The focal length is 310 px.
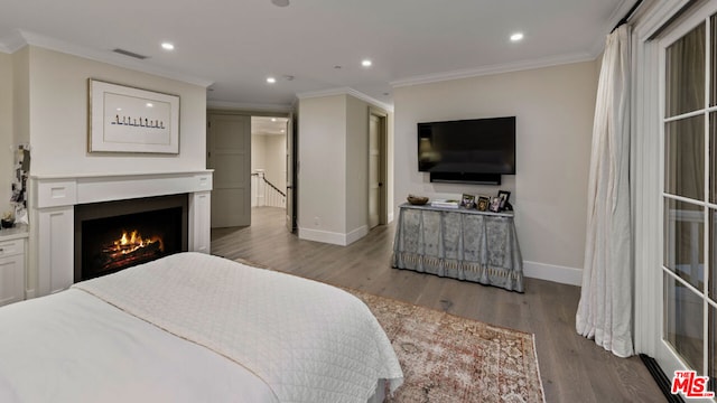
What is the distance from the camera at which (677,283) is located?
186 cm

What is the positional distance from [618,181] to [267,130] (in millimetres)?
8800

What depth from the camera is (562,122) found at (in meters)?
3.40

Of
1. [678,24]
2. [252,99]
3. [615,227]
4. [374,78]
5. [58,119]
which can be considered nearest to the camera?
[678,24]

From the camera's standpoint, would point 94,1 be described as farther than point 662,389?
Yes

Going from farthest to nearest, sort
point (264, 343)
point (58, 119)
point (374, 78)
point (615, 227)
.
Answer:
1. point (374, 78)
2. point (58, 119)
3. point (615, 227)
4. point (264, 343)

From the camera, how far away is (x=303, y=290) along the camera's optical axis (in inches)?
62.8

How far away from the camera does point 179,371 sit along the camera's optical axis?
39.1 inches

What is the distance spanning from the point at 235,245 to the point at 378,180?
9.82ft

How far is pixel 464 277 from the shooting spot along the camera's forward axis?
352cm

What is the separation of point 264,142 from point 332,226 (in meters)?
6.36

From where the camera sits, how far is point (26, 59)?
2902 millimetres

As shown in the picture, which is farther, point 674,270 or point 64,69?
point 64,69

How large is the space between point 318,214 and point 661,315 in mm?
4203

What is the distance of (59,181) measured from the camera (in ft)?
9.63

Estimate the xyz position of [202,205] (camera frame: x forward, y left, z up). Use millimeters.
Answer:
(4324, 2171, -54)

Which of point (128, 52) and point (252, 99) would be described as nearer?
point (128, 52)

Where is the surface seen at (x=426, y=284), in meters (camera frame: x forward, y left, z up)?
(3.44, -0.75, -0.92)

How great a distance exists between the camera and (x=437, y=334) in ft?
7.88

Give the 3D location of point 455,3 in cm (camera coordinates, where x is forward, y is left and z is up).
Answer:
(230, -72, 146)

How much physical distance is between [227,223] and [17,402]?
18.9 feet

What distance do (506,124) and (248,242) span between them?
4.24 meters

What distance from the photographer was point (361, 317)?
1.48m
